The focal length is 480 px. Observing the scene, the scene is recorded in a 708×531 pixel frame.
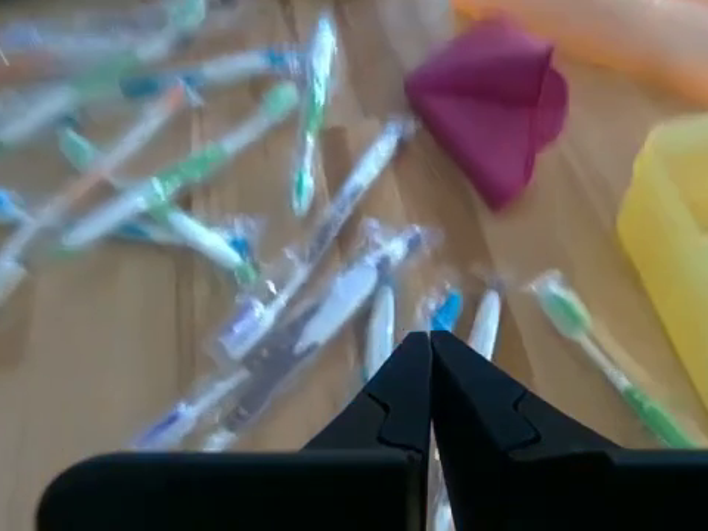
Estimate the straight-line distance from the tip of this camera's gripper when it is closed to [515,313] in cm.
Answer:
16.4

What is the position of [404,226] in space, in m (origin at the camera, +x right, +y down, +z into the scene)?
(0.032, -0.024, 0.290)

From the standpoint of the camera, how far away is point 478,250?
0.277m

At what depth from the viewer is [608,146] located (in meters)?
0.304

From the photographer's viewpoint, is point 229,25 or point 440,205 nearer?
point 440,205

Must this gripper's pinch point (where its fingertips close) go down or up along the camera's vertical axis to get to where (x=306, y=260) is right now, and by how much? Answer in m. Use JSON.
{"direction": "up", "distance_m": 0.022}

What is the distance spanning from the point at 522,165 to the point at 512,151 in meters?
0.012

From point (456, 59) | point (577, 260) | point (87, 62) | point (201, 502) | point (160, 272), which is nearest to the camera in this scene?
point (201, 502)

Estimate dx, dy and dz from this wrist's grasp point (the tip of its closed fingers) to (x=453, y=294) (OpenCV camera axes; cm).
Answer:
(3.7, -0.3, 15.3)

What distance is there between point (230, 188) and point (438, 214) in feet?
0.443

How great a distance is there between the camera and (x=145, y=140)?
335 millimetres

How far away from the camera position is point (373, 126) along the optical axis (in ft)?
1.079

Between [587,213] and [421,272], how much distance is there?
0.111 metres

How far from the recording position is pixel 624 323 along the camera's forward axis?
0.811 ft

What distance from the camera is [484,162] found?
0.293 m

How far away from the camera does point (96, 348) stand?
0.274 m

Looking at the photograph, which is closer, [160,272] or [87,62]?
[160,272]

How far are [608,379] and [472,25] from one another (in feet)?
0.928

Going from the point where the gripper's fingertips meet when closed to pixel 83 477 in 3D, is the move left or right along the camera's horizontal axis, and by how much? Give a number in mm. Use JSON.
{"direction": "left", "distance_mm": 38}

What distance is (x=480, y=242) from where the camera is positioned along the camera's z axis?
0.918 ft

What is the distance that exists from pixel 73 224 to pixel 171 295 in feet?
0.274

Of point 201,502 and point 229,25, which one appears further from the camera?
point 229,25

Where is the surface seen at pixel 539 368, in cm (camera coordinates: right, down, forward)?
(9.7, 5.3, 24.1)

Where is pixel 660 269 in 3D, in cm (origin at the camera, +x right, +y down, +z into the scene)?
(15.8, 0.2, 23.3)

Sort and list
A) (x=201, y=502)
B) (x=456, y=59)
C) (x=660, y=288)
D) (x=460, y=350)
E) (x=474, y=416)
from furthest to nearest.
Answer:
(x=456, y=59) > (x=660, y=288) > (x=460, y=350) > (x=474, y=416) > (x=201, y=502)

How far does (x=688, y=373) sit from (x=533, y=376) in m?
0.079

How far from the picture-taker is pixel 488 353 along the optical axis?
0.244 meters
